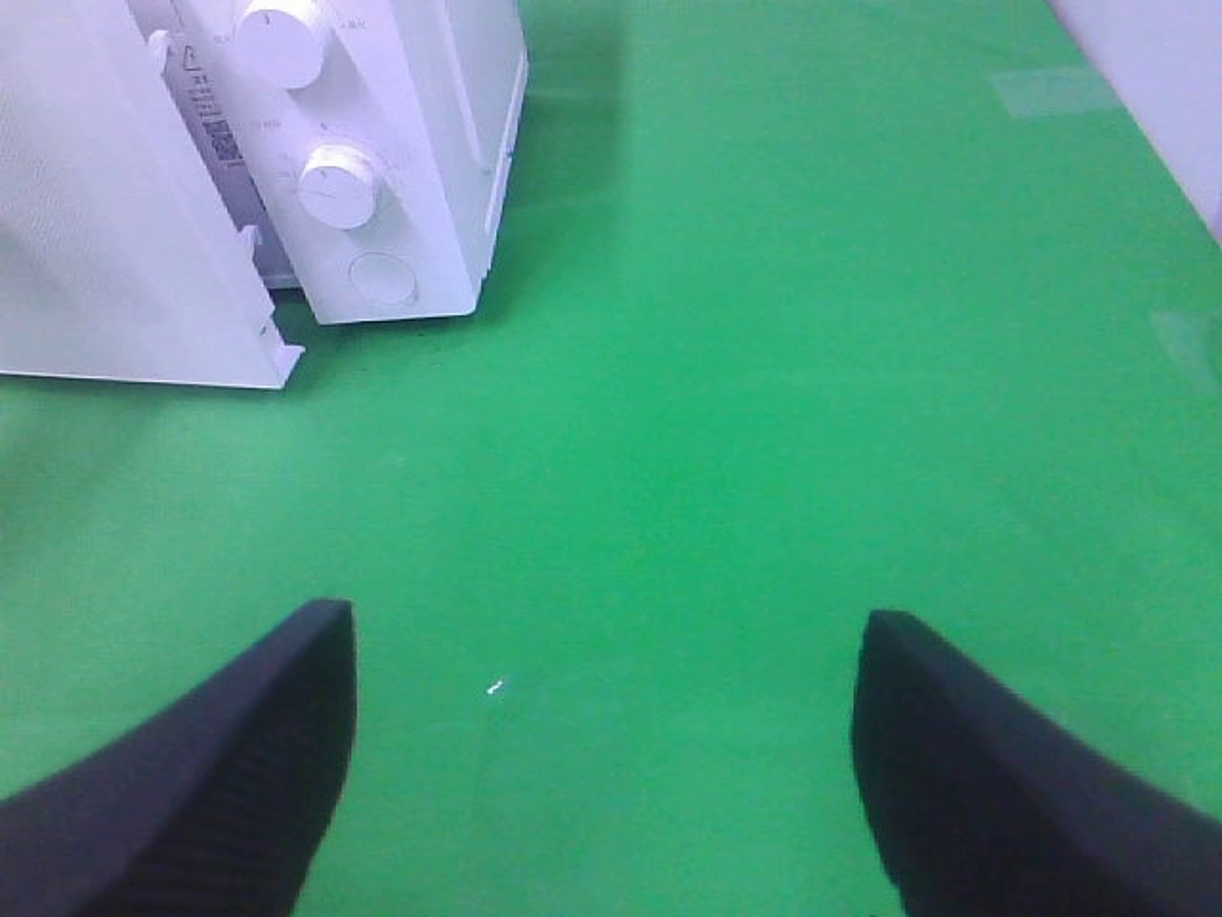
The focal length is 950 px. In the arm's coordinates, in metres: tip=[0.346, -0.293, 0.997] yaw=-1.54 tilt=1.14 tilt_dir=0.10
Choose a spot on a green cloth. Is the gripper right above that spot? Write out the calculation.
Green cloth: at (764, 383)
Spot straight below the gripper: below the picture
Offset right in the picture ~ 0.055 m
Offset up in the picture ~ 0.297 m
Picture right, in the arm's axes = (cos(yaw), sin(yaw)) = (cos(-1.54), sin(-1.54)) = (0.031, -1.000)
Picture up, in the arm's axes = (-sin(yaw), cos(yaw)) = (1.000, 0.031)
Move = offset right * picture right + offset up * picture up = 0.055 * (0.031, -1.000) + 0.297 * (1.000, 0.031) = (0.299, -0.046) m
Target = tip + move = (0.346, -0.293) + (0.299, -0.046) = (0.645, -0.339) m
Distance to move = sqrt(0.299**2 + (-0.046)**2) = 0.303 m
Lined up (within 0.02 m)? 0.303 >= 0.02, so no
